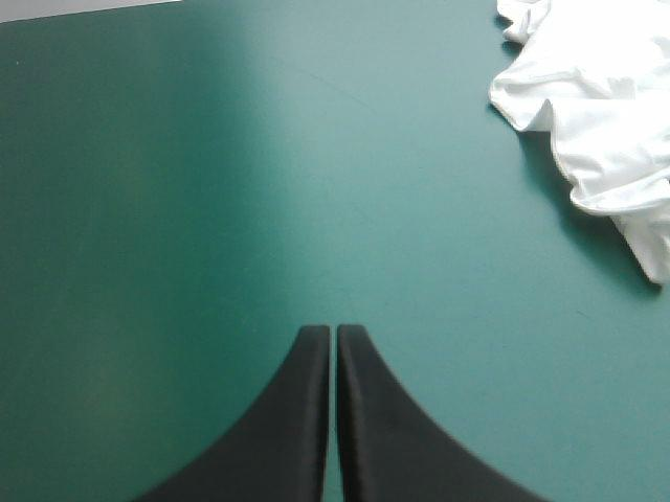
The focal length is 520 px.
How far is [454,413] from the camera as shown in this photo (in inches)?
10.13

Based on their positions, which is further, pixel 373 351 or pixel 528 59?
pixel 528 59

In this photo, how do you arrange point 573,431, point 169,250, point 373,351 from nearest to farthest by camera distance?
point 373,351
point 573,431
point 169,250

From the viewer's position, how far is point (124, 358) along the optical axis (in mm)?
291

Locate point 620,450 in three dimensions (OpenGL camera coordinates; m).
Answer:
(0.134, -0.104, -0.242)

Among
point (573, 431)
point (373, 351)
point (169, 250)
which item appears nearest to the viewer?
point (373, 351)

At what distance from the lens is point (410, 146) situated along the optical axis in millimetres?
411

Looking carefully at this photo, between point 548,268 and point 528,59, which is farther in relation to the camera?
point 528,59

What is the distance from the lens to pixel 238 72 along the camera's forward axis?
0.511 meters

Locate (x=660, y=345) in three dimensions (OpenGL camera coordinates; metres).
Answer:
(0.175, -0.064, -0.278)

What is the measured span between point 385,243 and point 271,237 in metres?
0.077

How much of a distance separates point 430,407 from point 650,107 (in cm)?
29.2

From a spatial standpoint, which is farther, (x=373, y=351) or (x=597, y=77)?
(x=597, y=77)

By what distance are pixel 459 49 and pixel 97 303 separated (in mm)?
401

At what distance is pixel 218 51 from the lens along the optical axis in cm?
54.3

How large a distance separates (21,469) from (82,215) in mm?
180

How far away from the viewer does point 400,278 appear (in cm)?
31.9

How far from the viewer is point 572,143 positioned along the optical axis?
14.48 inches

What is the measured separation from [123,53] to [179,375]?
1.320 feet

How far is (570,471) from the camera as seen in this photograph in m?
0.237

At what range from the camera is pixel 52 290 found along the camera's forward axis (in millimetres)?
330

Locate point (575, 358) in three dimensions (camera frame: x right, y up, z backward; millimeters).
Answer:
(129, -70, -275)

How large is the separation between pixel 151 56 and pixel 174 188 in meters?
0.223
